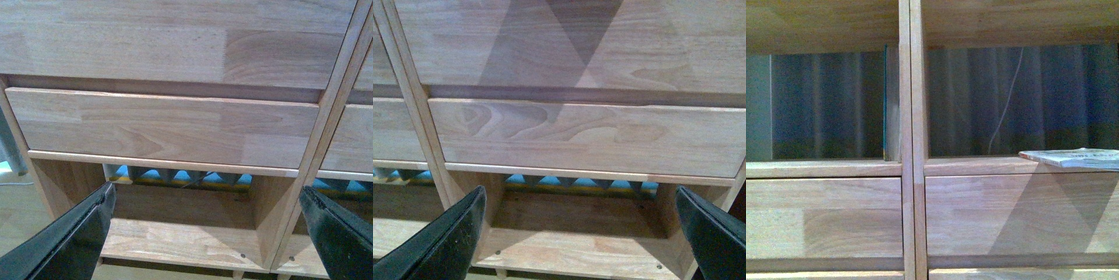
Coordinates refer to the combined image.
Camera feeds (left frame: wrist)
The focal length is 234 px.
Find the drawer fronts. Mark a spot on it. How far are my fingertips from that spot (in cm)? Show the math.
Where the fingertips would meet: pixel (206, 192), depth ≈ 10.2 cm
Drawer fronts: pixel (163, 125), depth ≈ 42.0 cm
Ahead = object depth - fingertip depth = 42.0 - 10.2 = 31.8 cm
Right of the fingertips ≈ -5.0 cm
Down from the fingertips ≈ -5.3 cm
Total distance = sqrt(ahead^2 + right^2 + down^2) = sqrt(31.8^2 + (-5.0)^2 + (-5.3)^2) = 32.6 cm
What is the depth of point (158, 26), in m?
0.332
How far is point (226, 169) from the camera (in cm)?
45.4
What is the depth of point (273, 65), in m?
0.348
